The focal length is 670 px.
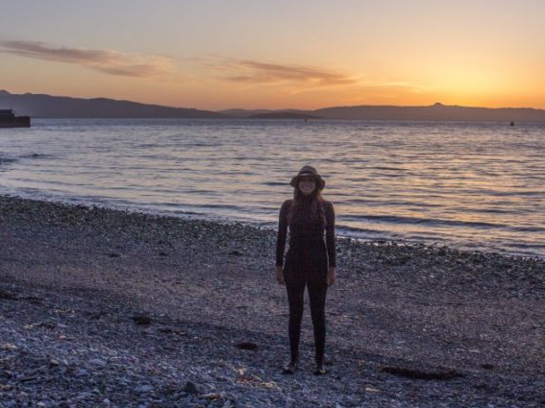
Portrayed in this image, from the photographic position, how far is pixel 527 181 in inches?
1593

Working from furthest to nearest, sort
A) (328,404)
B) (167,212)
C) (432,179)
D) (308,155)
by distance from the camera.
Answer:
(308,155), (432,179), (167,212), (328,404)

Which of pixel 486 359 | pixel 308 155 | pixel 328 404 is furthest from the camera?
pixel 308 155

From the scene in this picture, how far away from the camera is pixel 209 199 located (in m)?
30.8

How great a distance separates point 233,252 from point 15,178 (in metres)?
26.5

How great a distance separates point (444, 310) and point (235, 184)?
2607cm

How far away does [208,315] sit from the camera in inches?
422

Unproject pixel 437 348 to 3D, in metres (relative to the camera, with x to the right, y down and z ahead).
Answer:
(2.31, 2.03, 9.26)

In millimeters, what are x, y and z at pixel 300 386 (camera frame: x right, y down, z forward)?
(297, 1911, 7053)

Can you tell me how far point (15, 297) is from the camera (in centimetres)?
1079

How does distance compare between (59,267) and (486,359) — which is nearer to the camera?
(486,359)

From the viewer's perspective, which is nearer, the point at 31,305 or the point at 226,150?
the point at 31,305

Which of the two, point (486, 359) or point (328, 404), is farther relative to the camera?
point (486, 359)

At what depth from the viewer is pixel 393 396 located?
7.02m

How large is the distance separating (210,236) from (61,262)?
5.09m

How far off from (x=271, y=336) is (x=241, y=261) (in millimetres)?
6265

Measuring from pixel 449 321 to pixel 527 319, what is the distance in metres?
1.38

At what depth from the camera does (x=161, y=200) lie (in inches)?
1206

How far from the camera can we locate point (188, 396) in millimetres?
6241

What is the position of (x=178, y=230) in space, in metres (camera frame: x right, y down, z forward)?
(-2.75, 0.79, 19.95)

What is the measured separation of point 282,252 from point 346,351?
2192 mm

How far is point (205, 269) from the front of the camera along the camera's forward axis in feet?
48.2

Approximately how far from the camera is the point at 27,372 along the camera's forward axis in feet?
21.8
